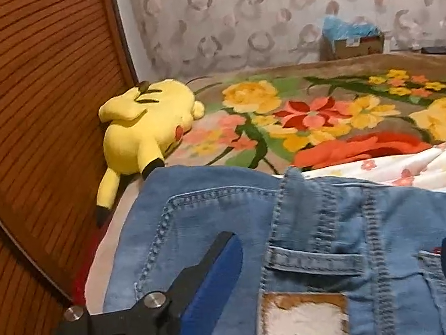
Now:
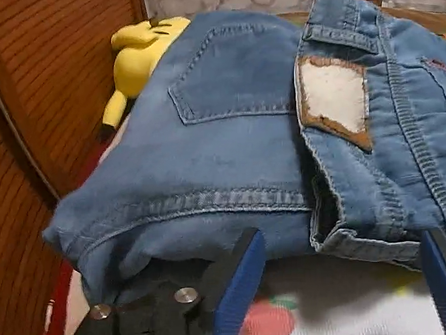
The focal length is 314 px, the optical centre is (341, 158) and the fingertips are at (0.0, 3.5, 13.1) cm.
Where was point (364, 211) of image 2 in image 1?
out of view
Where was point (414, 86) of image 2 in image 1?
[406, 314]
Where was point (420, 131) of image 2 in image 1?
out of view
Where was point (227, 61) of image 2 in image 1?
[193, 245]
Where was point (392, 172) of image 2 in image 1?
out of view
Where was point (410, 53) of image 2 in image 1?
[407, 246]
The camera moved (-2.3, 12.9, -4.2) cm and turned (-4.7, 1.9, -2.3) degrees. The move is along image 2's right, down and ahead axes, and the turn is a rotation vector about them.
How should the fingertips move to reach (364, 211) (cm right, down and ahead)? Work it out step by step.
In image 1: out of view, so can't triangulate
Depth ≈ 13.2 cm
Right of the camera = (x - centre x) · depth / focal length = (364 - 341) · 13.2 / 314 = 1.0 cm
Down from the camera = (y - centre y) · depth / focal length = (211 - 158) · 13.2 / 314 = 2.2 cm
Offset = (right, down, depth) - fingertips = (1.0, 2.2, 13.2) - (0.0, 3.5, 13.1) = (1.0, -1.3, 0.1) cm
Between the fingers? maybe
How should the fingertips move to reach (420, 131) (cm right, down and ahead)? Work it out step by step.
In image 1: out of view, so can't triangulate
Depth ≈ 19.2 cm
Right of the camera = (x - centre x) · depth / focal length = (420 - 341) · 19.2 / 314 = 4.8 cm
Down from the camera = (y - centre y) · depth / focal length = (131 - 158) · 19.2 / 314 = -1.7 cm
Offset = (right, down, depth) - fingertips = (4.8, -1.7, 19.2) - (0.0, 3.5, 13.1) = (4.8, -5.2, 6.1) cm
Between the fingers? no
